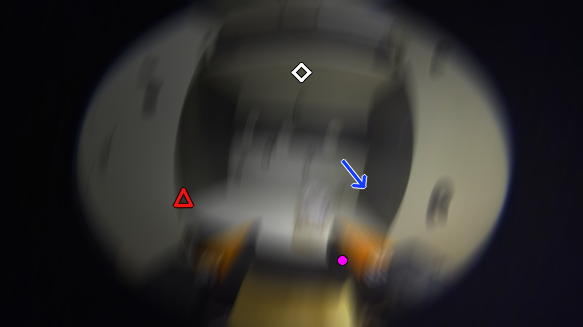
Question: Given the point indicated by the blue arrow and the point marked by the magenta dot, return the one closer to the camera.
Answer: point marked by the magenta dot

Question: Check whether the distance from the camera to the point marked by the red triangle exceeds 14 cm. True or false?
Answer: True.

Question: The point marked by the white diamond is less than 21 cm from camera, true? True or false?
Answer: False.

